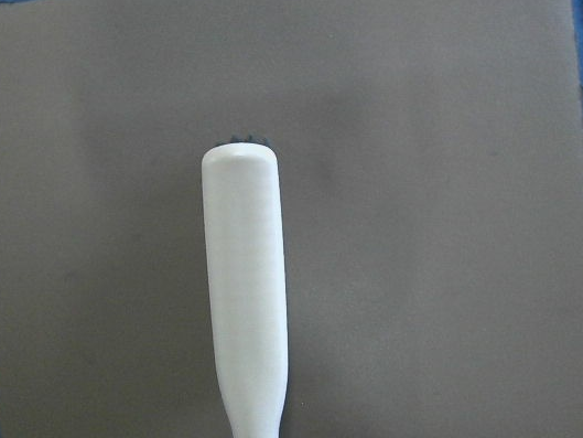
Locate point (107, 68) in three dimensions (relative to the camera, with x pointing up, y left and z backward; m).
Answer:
(0.091, 0.112, -0.306)

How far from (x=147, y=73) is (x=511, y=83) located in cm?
22.4

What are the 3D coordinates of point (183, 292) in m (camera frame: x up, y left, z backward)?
(-0.047, 0.069, -0.324)

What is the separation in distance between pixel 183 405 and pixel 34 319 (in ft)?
0.360

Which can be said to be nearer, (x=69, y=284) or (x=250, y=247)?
(x=250, y=247)

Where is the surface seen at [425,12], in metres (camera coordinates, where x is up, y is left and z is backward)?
(0.125, -0.082, -0.307)

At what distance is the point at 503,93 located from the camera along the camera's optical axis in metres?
0.314

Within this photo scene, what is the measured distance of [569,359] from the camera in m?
0.336

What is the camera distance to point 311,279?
1.068 ft

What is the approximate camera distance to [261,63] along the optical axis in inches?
12.14

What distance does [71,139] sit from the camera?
311 millimetres

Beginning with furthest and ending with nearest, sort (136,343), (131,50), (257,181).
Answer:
(136,343) → (131,50) → (257,181)

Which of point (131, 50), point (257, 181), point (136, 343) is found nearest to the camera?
point (257, 181)

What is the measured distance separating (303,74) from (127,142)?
4.58 inches

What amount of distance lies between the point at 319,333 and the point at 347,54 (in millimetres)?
176

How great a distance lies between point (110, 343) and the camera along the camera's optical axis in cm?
32.7

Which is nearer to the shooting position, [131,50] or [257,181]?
[257,181]

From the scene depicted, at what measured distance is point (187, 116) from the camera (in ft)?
1.020

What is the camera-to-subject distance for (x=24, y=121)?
30.9 centimetres

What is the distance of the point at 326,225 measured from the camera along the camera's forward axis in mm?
321

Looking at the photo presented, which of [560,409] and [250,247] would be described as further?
[560,409]

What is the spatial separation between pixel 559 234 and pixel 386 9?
0.584 ft

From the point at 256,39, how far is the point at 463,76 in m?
0.129
